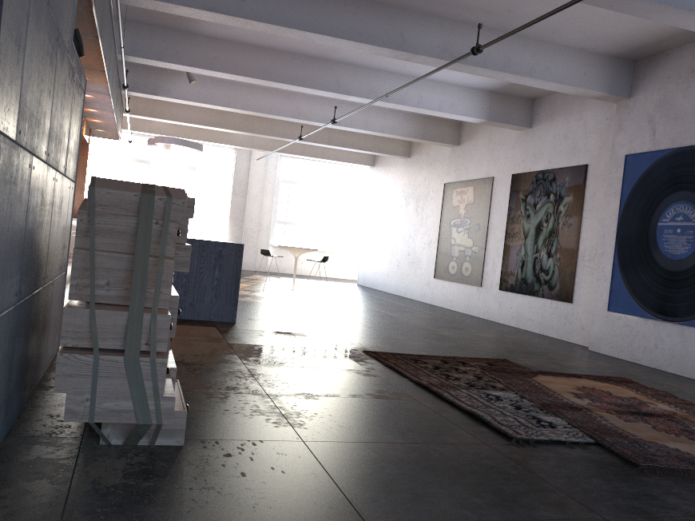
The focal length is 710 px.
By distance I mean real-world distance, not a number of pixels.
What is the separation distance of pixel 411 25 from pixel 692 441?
580 cm

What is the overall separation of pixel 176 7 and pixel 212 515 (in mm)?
6501

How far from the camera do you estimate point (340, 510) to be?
113 inches

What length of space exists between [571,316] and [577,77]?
3566 millimetres

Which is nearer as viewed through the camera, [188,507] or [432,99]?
[188,507]

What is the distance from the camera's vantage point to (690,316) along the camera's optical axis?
8.00 m

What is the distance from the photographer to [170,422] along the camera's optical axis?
10.7 feet

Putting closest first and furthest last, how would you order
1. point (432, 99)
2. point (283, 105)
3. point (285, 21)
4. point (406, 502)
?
point (406, 502) → point (285, 21) → point (432, 99) → point (283, 105)

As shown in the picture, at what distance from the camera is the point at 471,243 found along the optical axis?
1401 cm

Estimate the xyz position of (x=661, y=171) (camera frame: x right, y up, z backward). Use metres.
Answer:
(3.91, 1.11, -8.68)

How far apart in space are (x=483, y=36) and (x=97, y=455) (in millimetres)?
7225

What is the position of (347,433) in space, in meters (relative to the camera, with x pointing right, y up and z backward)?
(0.00, -0.99, -4.04)

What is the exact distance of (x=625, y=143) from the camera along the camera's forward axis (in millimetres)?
9416

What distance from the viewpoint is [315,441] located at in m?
3.82

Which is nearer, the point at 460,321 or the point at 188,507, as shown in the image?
the point at 188,507

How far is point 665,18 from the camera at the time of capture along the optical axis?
6422mm

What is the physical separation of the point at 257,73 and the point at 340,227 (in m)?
12.8

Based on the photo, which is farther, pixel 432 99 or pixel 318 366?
pixel 432 99

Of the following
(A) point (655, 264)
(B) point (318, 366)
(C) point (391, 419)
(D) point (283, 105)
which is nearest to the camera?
(C) point (391, 419)

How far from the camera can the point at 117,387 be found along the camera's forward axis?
319cm

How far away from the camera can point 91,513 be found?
2.60 metres

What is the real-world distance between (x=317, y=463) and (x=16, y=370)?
154cm

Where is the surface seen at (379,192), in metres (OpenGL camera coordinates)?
(0.91, 1.91, -19.81)
